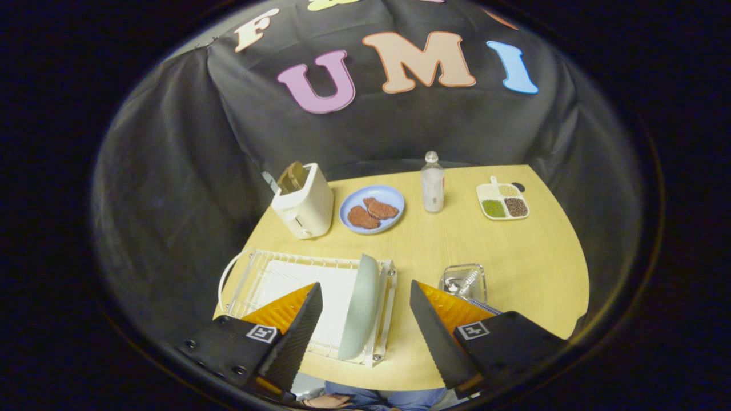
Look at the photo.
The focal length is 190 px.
Which has the lower depth value, the point at (278, 218) or the point at (368, 177)?
[A] the point at (278, 218)
[B] the point at (368, 177)
[A] the point at (278, 218)
How far from the point at (503, 248) is the point at (440, 84)?
[A] 123.8 cm
[B] 67.0 cm
[C] 228.6 cm
[D] 422.0 cm
[B] 67.0 cm
Is the point at (462, 252) more remote from the camera than the point at (440, 84)?
[A] No
[B] Yes
[A] No
does the point at (389, 208) exceed 30 cm in distance from the camera
[A] Yes
[B] No
[A] Yes
Check: the point at (470, 279) nearer than 16 cm to camera?
[A] Yes
[B] No
[B] No
How far does the point at (503, 248) lie from the point of view of this shot?
[A] 22.9 cm
[B] 13.7 cm
[C] 63.6 cm
[D] 38.1 cm
[D] 38.1 cm
Judging from the image, how far is the point at (389, 208) from the point at (470, 279)?
[A] 23.8 cm
[B] 34.4 cm
[B] 34.4 cm
Please compute the straight-line distance between the point at (462, 252) and the point at (368, 177).
[A] 166.8 cm
[B] 54.8 cm
[C] 291.0 cm
[D] 95.6 cm
[B] 54.8 cm
